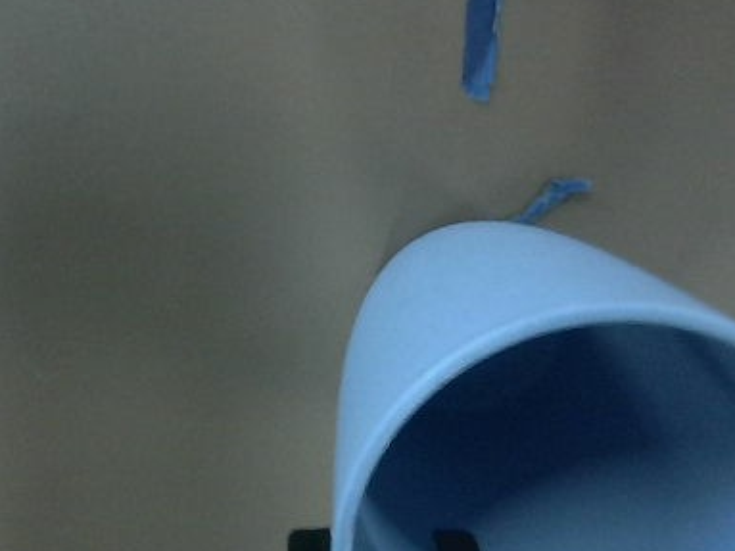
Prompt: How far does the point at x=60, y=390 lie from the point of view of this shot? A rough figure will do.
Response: 23 cm

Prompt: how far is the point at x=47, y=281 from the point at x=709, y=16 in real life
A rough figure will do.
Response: 18 cm

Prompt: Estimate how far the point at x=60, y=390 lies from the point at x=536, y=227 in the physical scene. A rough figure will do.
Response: 13 cm

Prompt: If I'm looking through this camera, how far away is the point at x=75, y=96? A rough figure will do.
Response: 21 cm

